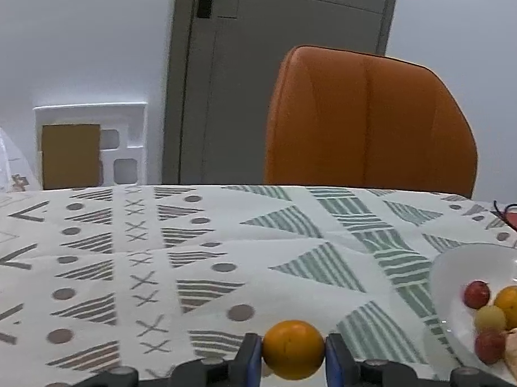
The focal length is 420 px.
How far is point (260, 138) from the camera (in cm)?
166.0
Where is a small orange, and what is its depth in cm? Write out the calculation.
Position in the image: (294, 349)
Endpoints: (293, 320), (293, 380)
Size in pixels = 380 - 320 = 60 px
Actual size ≈ 2.1 cm
Depth = focal length · actual size / size in pixels = 420 · 2.1 / 60 = 14.7 cm
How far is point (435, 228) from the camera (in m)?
0.45
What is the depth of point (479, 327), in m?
0.29
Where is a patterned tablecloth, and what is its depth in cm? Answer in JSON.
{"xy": [78, 274], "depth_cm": 29.0}
